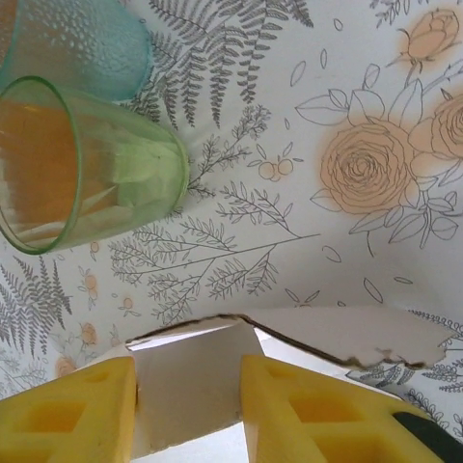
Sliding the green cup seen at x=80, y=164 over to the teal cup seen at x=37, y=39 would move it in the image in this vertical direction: up.
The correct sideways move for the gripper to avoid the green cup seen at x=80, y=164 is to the right.
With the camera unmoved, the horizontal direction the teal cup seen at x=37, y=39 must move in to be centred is right.
